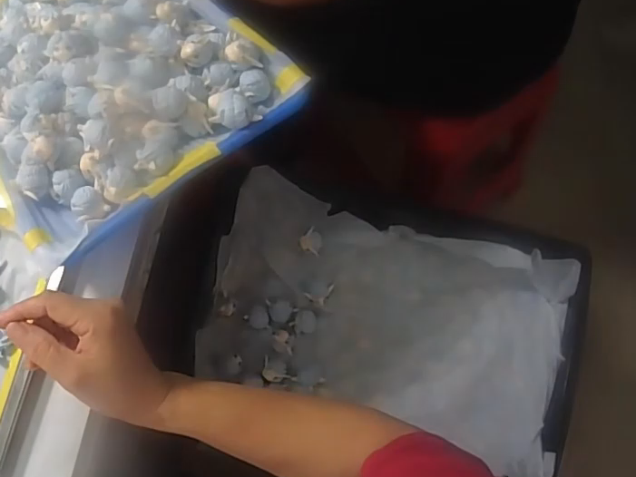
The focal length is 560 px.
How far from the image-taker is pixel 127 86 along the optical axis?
1.320 ft

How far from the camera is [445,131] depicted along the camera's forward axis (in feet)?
2.726

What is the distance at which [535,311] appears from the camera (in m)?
0.645

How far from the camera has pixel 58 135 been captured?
16.14 inches

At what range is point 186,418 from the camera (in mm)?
360

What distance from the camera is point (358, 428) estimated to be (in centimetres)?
39.9

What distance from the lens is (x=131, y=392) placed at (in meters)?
0.343
